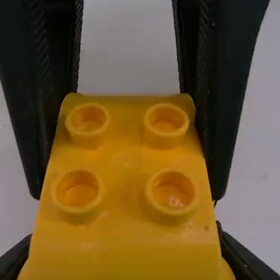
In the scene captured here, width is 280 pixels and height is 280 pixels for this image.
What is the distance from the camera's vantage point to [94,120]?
0.217 feet

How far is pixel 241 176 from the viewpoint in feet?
0.402

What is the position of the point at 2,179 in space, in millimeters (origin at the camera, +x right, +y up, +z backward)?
(-60, -17, -117)

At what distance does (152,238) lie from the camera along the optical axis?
5.2 centimetres

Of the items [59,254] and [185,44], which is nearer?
[59,254]

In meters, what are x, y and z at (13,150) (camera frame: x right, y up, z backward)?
(-0.059, -0.005, -0.127)

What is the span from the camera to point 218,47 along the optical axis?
0.056m

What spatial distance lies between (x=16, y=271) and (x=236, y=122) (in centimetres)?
6.1

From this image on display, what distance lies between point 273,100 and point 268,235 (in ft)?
0.250

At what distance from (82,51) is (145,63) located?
40 mm

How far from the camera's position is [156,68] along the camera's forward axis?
164 millimetres

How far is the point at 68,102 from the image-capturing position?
7.1 centimetres

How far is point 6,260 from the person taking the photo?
65 mm

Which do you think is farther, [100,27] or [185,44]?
[100,27]

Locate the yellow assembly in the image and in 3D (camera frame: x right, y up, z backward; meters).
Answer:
[123, 223], at (-0.003, -0.016, -0.053)

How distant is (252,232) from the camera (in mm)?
108

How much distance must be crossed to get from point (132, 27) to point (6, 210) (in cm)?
14.2
